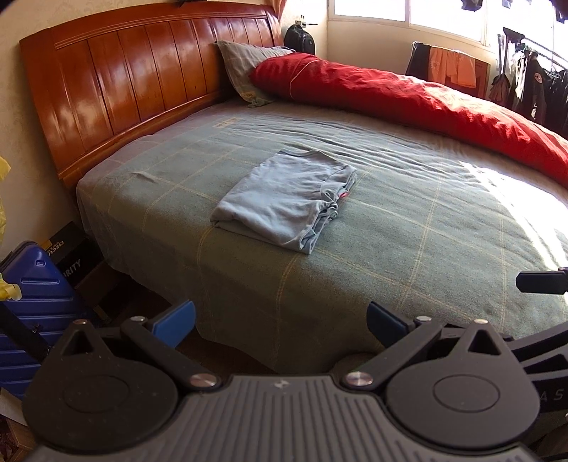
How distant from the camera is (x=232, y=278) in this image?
0.407 m

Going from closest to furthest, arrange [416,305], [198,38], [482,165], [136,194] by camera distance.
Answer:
[416,305] → [136,194] → [482,165] → [198,38]

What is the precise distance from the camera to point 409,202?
18.34 inches

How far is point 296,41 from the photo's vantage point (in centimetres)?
153.7

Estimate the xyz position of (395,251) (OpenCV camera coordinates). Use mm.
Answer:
(172, 17, 371)

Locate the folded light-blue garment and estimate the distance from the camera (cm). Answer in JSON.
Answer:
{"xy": [284, 200], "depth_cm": 44.9}

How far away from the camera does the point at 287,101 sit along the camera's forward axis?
3.587ft

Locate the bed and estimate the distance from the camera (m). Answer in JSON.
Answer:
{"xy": [408, 256], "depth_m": 0.361}

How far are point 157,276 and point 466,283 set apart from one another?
61.9 centimetres

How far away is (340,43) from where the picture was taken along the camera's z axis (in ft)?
6.924

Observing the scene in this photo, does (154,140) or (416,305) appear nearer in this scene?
(416,305)

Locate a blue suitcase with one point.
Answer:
(32, 284)

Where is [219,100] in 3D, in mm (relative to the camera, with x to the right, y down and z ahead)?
(-300, -684, 1149)

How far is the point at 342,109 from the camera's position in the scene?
0.950 m

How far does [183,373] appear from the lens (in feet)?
0.204

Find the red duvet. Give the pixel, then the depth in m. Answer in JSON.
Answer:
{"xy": [408, 95], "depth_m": 0.788}

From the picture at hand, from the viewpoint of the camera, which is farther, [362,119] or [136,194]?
[362,119]

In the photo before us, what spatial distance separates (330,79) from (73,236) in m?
1.148

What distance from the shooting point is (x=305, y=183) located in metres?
0.487

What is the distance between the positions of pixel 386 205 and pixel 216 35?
117.2 cm

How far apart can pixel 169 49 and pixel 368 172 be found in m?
0.935

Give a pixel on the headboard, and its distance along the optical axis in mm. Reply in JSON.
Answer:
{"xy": [142, 82], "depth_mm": 769}
